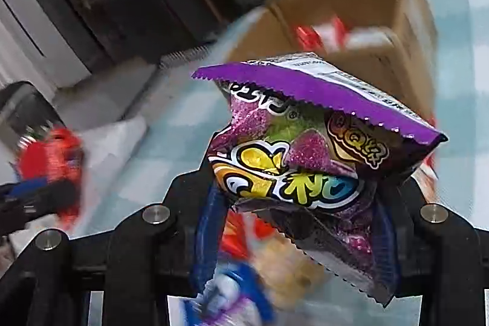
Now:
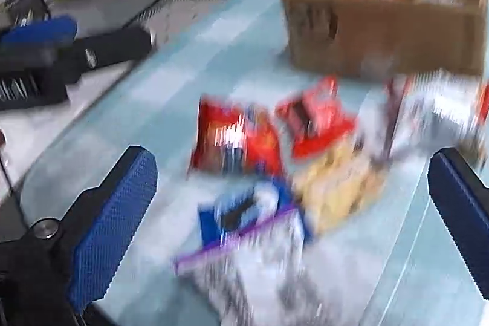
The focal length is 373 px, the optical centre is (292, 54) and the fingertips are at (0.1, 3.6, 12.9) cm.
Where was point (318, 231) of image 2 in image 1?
[278, 310]
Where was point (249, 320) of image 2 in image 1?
out of view
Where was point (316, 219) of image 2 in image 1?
[274, 301]
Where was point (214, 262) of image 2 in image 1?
out of view
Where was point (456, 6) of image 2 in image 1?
[378, 44]
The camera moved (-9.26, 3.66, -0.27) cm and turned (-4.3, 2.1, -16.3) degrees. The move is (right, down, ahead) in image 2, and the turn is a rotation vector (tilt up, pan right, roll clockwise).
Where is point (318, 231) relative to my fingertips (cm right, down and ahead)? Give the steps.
Same point in image 1: (278, 310)
Lens distortion: too large to triangulate
Depth by eye ≈ 26.6 cm
Right of the camera ≈ 2.0 cm
Down from the camera ≈ 13.8 cm
From the fingertips = (right, down, depth) - fingertips = (2.0, 13.8, 26.6) - (0.1, 3.6, 12.9) = (1.9, 10.2, 13.7) cm
Is that point where the fingertips would close? no
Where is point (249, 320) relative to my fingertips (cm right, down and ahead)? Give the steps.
Same point in image 1: out of view, so can't triangulate
Depth by eye ≈ 19.1 cm
Right of the camera ≈ -2.8 cm
Down from the camera ≈ 17.0 cm
From the fingertips = (right, down, depth) - fingertips = (-2.8, 17.0, 19.1) - (0.1, 3.6, 12.9) = (-2.9, 13.4, 6.2) cm
Is that point where the fingertips would close? no
